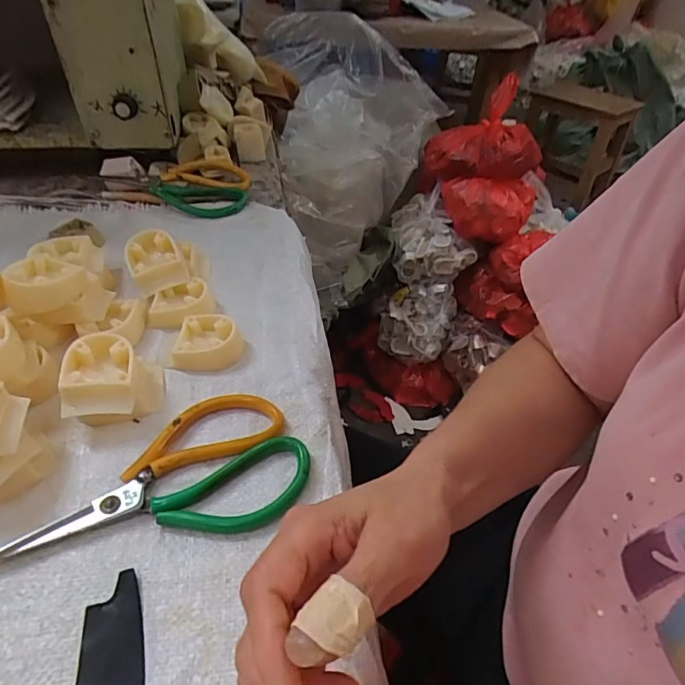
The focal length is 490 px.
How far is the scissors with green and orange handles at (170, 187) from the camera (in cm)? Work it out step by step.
Endpoints: (107, 192), (250, 185)
Physical size ≈ 16.7 cm
Size in the image = √((250 - 107)² + (192 - 185)²) = 143 px
Distance = focal length × physical size / size in the image = 490 × 16.7 / 143 = 57.2 cm
